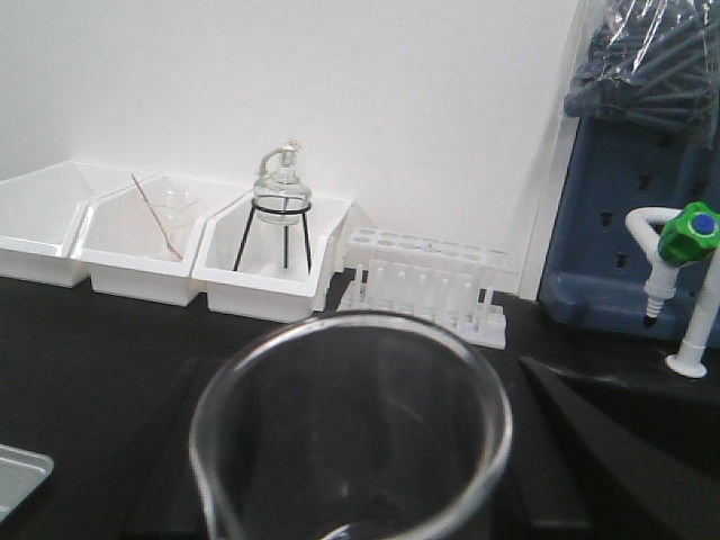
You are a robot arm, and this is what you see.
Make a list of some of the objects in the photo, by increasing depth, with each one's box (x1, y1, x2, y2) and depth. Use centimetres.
gray flat tray: [0, 444, 54, 522], 43.7 cm
white faucet: [626, 207, 720, 378], 51.1 cm
clear plastic bag: [565, 0, 720, 147], 65.5 cm
white plastic tray: [192, 194, 351, 322], 67.3 cm
white plastic test tube rack: [340, 227, 518, 349], 73.0 cm
white plastic tray: [73, 176, 250, 306], 79.4 cm
dark blue plastic panel: [539, 119, 720, 340], 80.8 cm
white plastic tray: [0, 162, 133, 287], 85.1 cm

